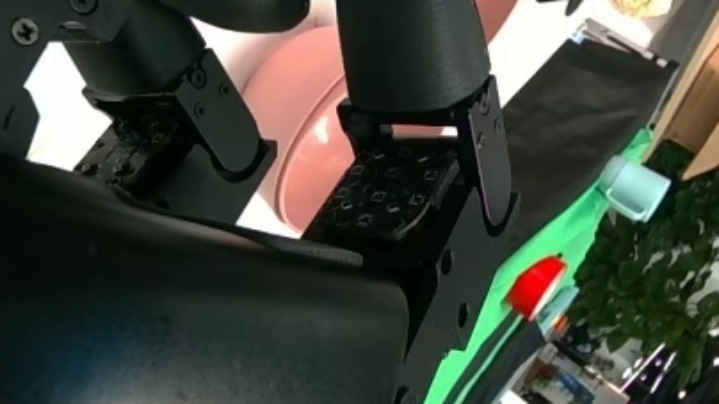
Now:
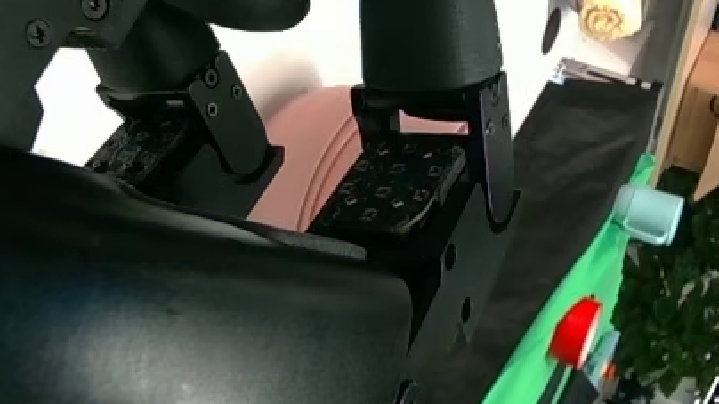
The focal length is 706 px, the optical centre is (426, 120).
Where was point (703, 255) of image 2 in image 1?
[679, 229]
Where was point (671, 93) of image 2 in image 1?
[687, 69]
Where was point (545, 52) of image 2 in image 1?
[568, 13]
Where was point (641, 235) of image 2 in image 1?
[620, 208]
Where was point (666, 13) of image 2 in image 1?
out of view
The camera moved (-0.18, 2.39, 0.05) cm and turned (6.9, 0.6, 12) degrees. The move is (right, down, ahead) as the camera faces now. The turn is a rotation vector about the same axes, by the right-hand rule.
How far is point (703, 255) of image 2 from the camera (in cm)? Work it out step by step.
Match in image 1: (679, 229)
Lens distortion: small
With the camera's turn undone = (679, 229) rotated by (-6.9, -0.6, -12) degrees = (702, 261)
Disparity in y = 261 - 255 = 6 px, too small to triangulate
Estimated depth ≈ 384.8 cm
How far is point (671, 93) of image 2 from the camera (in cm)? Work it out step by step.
Match in image 1: (687, 69)
Lens distortion: small
With the camera's turn undone = (687, 69) rotated by (-6.9, -0.6, -12) degrees = (670, 102)
Disparity in y = 102 - 93 = 9 px, too small to triangulate
Estimated depth ≈ 186.0 cm
